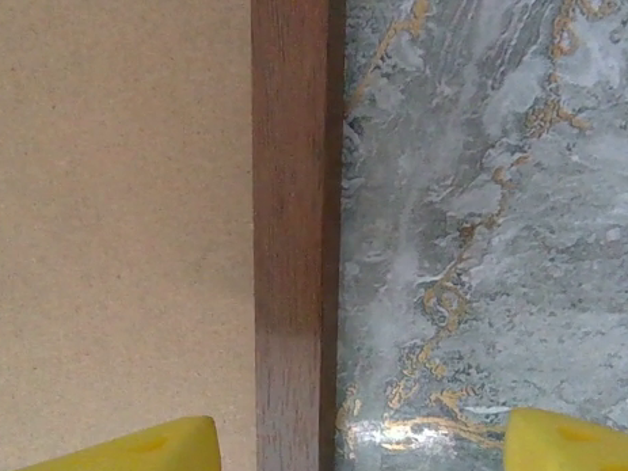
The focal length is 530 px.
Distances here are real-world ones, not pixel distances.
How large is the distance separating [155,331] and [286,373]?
34 mm

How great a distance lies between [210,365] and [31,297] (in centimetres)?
4.9

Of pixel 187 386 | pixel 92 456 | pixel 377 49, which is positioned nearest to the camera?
pixel 92 456

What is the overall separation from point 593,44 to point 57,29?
0.371 ft

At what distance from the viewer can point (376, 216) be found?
0.118 m

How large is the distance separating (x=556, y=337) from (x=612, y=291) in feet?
0.051

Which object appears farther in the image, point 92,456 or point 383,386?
point 383,386

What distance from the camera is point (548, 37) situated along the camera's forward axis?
10.1cm

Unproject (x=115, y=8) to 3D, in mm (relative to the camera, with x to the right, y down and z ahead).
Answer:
(-42, -48, 116)

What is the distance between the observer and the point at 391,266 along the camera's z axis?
12.0cm

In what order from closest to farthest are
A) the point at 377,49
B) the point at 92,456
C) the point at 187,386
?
the point at 92,456 < the point at 377,49 < the point at 187,386

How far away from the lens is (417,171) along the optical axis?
113mm

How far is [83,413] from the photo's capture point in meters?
0.143

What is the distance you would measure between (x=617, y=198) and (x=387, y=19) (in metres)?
0.060

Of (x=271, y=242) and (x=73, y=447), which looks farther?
(x=73, y=447)

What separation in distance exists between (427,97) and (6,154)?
0.099m

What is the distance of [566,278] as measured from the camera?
4.33 inches

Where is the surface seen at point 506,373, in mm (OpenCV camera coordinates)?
(44, 32, 118)

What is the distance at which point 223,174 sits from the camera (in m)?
0.119

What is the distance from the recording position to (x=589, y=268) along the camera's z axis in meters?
0.108

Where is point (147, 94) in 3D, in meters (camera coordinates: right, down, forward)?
(-0.036, -0.031, 0.119)

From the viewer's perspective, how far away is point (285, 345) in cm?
12.2
